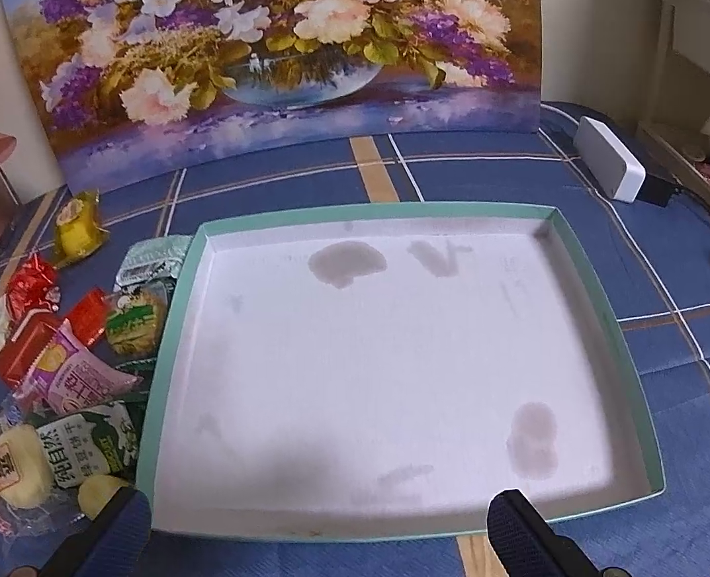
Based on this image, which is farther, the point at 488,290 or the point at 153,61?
the point at 153,61

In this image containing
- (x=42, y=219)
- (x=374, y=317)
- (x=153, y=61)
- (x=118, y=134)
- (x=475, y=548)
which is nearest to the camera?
(x=475, y=548)

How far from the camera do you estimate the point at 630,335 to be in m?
0.259

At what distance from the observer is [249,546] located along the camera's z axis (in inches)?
7.07

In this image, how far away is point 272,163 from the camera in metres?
0.427

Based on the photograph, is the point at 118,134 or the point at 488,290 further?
the point at 118,134

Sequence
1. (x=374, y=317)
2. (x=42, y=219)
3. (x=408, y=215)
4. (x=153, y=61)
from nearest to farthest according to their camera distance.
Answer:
(x=374, y=317), (x=408, y=215), (x=153, y=61), (x=42, y=219)

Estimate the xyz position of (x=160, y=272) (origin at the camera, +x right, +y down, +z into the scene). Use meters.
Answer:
(-0.145, -0.016, 0.282)

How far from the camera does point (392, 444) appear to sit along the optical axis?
0.216 m

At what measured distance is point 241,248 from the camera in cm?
32.8

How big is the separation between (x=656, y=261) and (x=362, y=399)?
0.315m

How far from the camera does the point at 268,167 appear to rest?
422 mm

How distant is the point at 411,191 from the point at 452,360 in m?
0.185

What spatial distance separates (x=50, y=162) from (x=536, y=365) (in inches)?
25.56

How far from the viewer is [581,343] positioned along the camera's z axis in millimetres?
254

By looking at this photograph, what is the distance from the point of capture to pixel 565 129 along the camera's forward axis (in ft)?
1.558

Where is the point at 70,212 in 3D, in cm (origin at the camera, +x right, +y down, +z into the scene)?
(-28.8, -9.5, 34.2)

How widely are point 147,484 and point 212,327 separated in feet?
0.407

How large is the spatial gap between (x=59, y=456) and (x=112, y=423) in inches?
1.66

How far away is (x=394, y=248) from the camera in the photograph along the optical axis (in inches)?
12.56

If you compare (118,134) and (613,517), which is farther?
(118,134)

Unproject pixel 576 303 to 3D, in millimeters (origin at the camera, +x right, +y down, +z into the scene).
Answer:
(167, 4, 275)

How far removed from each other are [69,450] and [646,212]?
0.556 m
